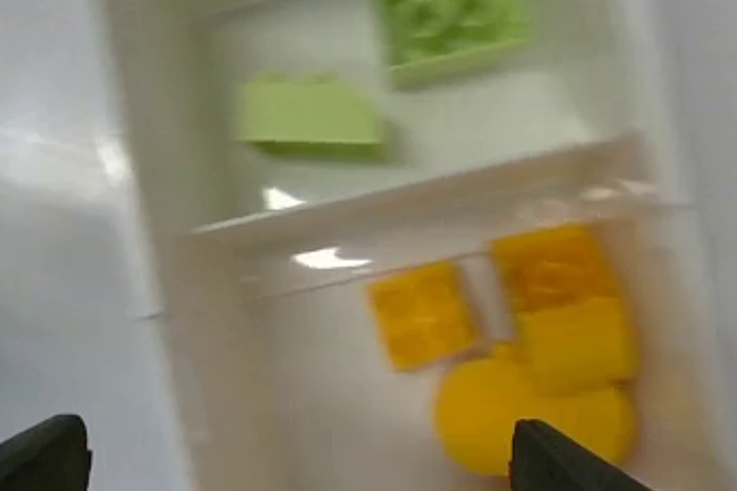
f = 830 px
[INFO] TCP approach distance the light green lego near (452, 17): 17.5 centimetres
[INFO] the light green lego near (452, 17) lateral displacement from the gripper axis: right by 4.6 centimetres
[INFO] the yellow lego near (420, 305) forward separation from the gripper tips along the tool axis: 10.8 centimetres
